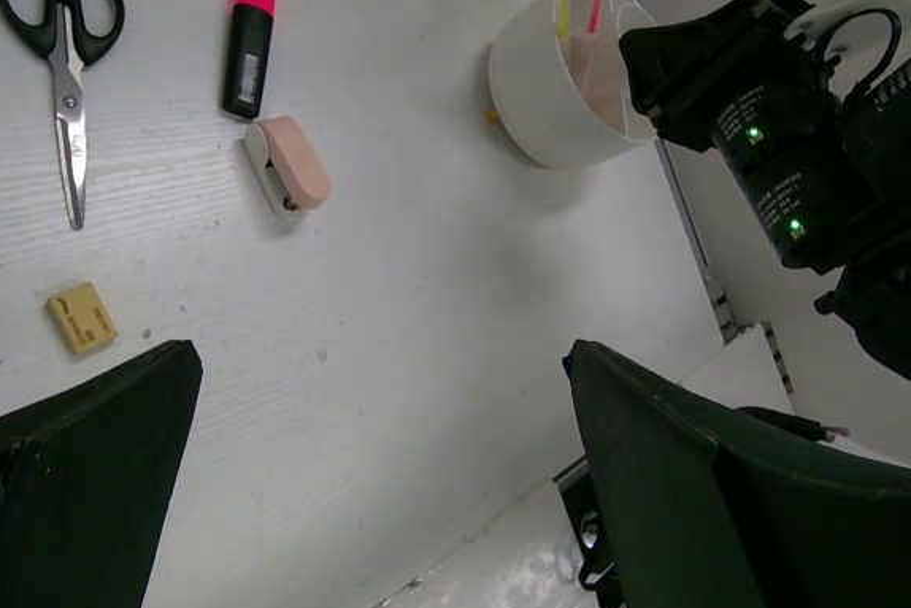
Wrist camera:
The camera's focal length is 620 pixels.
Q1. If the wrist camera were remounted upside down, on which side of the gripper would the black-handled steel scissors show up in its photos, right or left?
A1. right

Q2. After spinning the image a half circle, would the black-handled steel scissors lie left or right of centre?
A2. right

